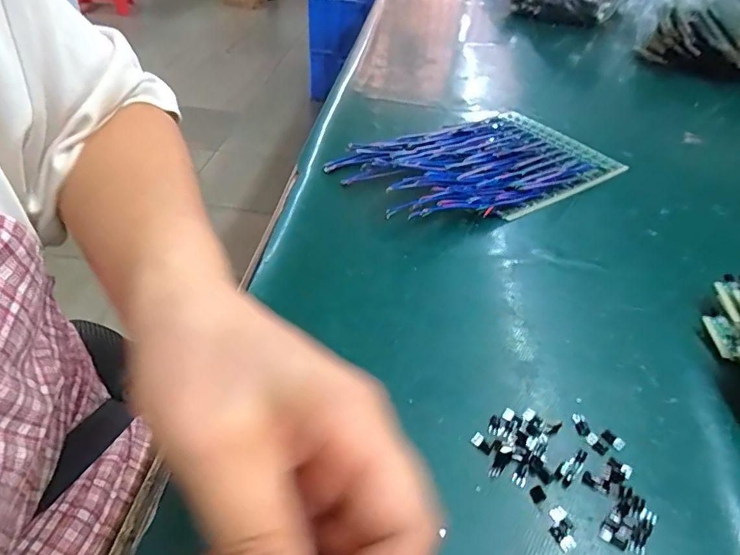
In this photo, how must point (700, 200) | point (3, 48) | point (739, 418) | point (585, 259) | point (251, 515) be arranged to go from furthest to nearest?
point (700, 200) > point (585, 259) > point (739, 418) > point (3, 48) > point (251, 515)

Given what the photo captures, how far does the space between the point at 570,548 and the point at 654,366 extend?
14.6 centimetres

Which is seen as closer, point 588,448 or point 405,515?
point 405,515

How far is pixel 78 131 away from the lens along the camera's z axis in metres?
0.268

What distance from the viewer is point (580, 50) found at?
102.6 cm

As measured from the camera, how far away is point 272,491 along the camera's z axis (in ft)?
0.479

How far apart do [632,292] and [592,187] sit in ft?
0.555

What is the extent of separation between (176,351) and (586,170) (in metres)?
0.485

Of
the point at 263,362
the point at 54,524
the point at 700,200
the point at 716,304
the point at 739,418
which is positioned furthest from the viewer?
the point at 700,200

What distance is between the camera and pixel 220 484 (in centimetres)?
14.1

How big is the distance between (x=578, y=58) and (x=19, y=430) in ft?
3.730

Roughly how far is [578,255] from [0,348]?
39.0 centimetres

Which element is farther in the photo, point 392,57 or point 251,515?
point 392,57

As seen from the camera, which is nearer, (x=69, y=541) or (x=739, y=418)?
(x=69, y=541)

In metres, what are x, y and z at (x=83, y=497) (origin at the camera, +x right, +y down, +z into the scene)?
(-0.159, 0.122, 0.277)

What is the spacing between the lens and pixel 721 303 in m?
0.359

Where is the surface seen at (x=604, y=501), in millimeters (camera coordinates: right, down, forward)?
(118, 113, 251)

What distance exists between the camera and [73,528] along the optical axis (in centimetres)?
26.4

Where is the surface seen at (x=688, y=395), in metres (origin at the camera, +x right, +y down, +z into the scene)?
(0.197, 0.073, 0.308)

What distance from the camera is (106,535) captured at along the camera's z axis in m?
0.277

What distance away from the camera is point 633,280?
15.40 inches

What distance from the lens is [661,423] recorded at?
0.957 feet

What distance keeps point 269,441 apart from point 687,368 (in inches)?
11.64
